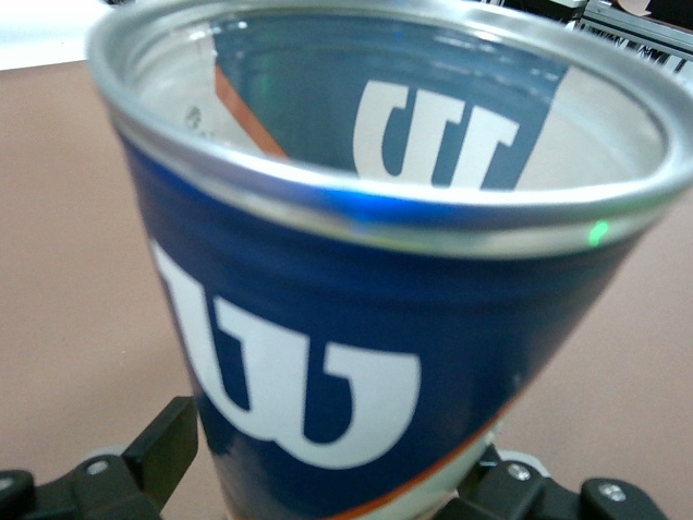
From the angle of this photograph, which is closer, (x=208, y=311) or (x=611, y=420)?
(x=208, y=311)

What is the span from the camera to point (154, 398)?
22.8 cm

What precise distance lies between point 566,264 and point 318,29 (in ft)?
0.339

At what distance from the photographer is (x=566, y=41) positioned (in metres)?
0.122

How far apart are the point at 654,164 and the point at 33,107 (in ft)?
1.686

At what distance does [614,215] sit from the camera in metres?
0.087

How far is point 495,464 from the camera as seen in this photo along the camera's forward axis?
11.0 centimetres

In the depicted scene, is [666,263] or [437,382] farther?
[666,263]

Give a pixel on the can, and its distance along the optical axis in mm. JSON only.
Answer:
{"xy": [324, 273], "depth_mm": 73}

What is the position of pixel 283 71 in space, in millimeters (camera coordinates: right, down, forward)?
(-20, -60, 135)

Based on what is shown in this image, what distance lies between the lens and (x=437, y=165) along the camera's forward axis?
0.483ft

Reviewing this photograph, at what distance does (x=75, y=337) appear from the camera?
0.247 metres

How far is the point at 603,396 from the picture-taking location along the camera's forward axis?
0.878 ft

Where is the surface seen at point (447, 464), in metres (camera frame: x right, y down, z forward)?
(0.026, 0.053, 0.108)

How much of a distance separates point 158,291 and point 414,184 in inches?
7.96

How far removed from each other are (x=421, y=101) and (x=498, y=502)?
0.118 meters

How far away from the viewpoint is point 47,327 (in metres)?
0.249

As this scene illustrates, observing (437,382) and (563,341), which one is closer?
(437,382)
